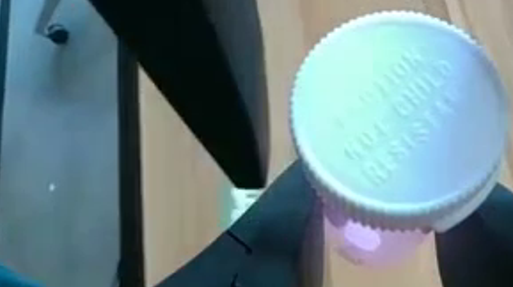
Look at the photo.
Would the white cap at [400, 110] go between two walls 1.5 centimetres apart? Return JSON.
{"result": false}
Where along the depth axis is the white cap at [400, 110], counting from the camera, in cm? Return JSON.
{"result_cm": 6.8}
